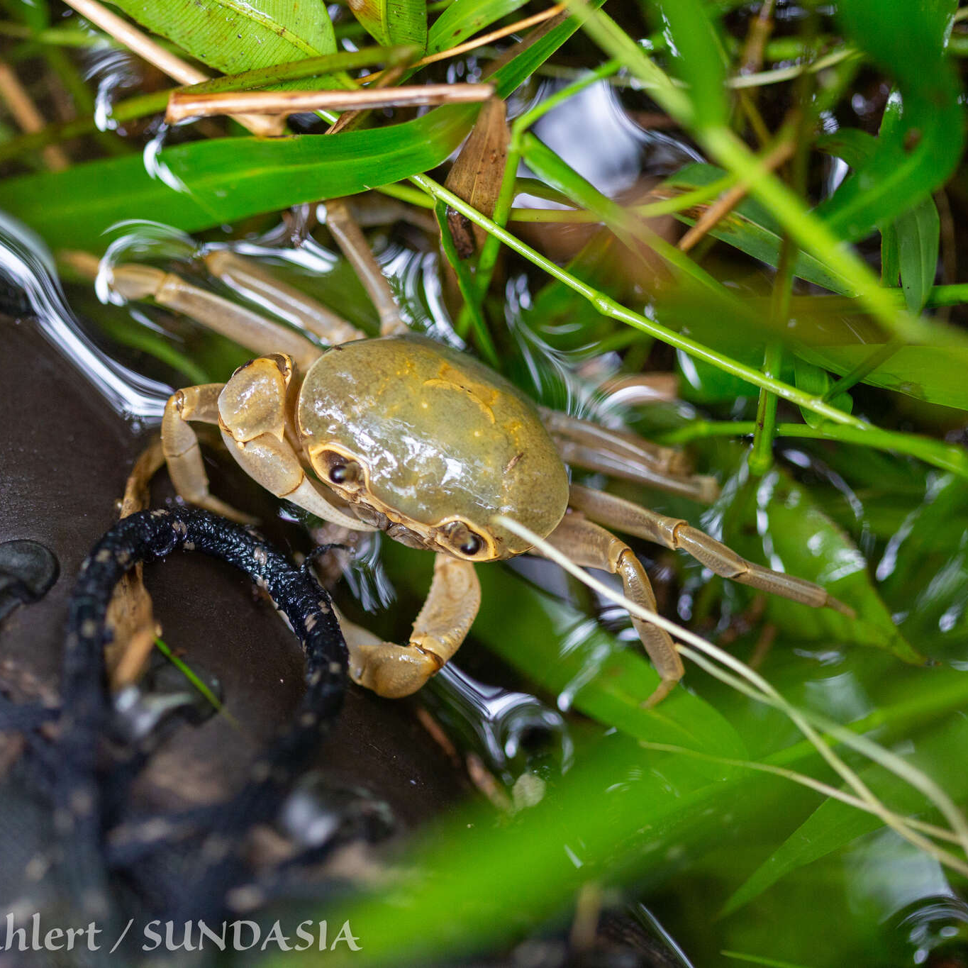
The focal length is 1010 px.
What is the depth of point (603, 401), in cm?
17.5
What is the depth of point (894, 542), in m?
0.168
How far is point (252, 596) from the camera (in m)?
0.129
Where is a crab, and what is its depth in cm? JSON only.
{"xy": [416, 457], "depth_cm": 14.2}
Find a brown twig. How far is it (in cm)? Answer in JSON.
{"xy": [320, 99], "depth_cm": 12.5}
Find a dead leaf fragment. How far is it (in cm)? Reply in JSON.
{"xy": [479, 174], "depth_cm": 13.4}
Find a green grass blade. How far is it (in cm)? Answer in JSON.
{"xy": [226, 179], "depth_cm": 14.1}
